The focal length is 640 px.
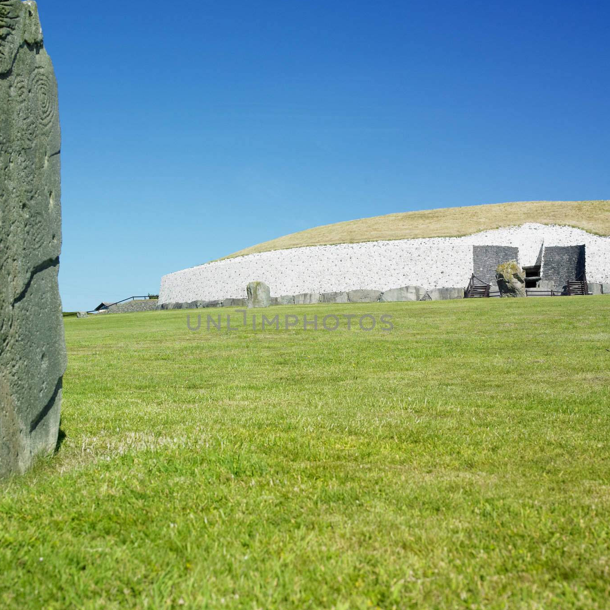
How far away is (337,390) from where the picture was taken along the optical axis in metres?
9.14

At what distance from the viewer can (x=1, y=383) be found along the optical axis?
179 inches

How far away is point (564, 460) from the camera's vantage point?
518cm

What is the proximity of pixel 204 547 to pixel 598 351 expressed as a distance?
37.1ft

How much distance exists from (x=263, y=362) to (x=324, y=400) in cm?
476

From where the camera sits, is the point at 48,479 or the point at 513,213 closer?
the point at 48,479

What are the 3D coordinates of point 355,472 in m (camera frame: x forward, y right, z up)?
(4.88, 0.39, -1.29)

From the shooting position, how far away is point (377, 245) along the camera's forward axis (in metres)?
58.1

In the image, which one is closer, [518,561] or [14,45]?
[518,561]

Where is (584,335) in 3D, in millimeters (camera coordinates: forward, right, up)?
(16009, 6933, -767)

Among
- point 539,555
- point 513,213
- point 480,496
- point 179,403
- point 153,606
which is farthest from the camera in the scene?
point 513,213

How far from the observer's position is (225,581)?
10.2ft

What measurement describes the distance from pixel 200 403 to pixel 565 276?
172 ft

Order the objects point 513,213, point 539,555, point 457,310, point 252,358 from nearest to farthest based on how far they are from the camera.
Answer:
point 539,555, point 252,358, point 457,310, point 513,213

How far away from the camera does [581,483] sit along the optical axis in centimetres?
457

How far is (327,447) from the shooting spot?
5638 mm

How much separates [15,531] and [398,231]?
62368 millimetres

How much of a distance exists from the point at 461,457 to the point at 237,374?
654 cm

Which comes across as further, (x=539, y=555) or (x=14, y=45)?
(x=14, y=45)

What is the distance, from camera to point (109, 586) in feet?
10.0

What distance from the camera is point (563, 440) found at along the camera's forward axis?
5836mm

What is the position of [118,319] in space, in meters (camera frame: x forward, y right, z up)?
(36.25, -10.69, -0.84)

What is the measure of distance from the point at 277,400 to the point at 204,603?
553 cm
